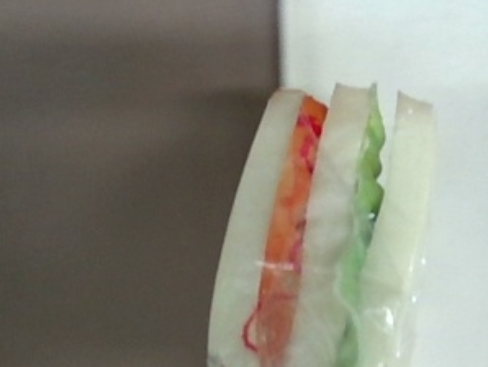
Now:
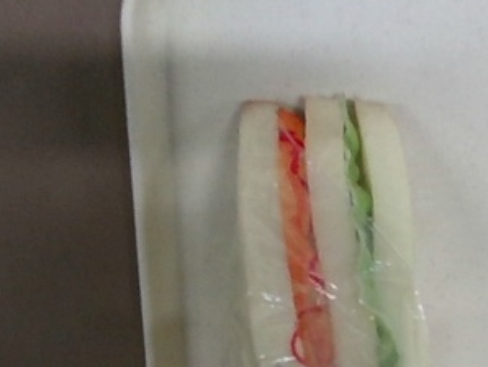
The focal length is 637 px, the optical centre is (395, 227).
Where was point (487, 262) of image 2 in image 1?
out of view
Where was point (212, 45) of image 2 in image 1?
[342, 18]
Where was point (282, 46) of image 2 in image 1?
[394, 18]
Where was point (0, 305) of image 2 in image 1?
[179, 218]
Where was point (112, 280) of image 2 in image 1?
hidden
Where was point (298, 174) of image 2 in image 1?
moved
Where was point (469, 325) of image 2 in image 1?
out of view
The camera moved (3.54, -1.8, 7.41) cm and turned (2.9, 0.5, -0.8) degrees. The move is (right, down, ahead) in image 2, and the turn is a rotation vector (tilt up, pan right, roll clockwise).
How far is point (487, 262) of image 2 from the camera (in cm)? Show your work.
Same point in image 1: out of view, so can't triangulate
Estimated depth ≈ 23.8 cm
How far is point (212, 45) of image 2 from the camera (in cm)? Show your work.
Same point in image 1: (342, 18)
Lens distortion: small
Without the rotation = (342, 18) rotated by (-2.9, -0.5, 0.8) degrees = (340, 52)
Shift in x = 340 - 212 = 128 px
Pixels from centre = 340 - 395 = -55 px
Depth = (focal length * move right - pixels from centre * move ahead) / shift = (637 * 3.54 - (-55) * 7.41) / 128 = (2254.98 - (-407.55)) / 128 = 2662.53 / 128 = 20.8 cm
